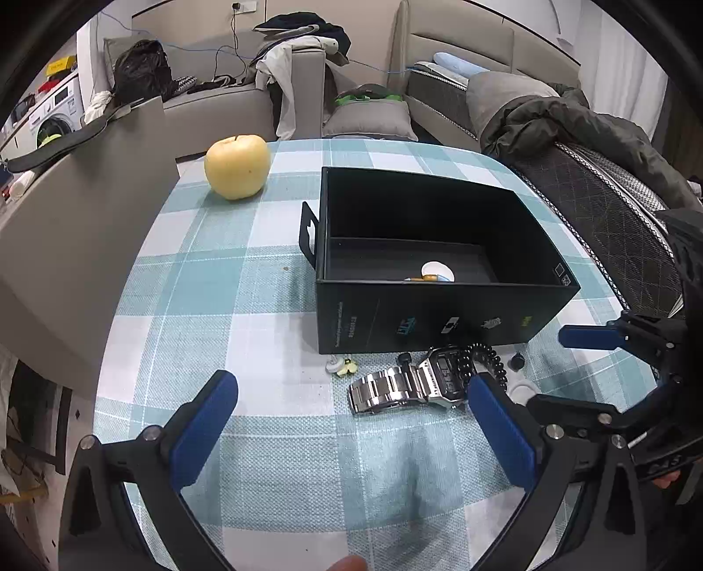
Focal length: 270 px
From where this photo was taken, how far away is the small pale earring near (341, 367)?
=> 161 mm
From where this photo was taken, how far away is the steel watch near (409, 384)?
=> 149 mm
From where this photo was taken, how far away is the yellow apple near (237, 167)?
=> 230 mm
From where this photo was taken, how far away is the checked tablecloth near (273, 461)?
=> 130 mm
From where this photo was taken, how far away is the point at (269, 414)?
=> 147 mm
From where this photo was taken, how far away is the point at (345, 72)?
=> 1298 mm
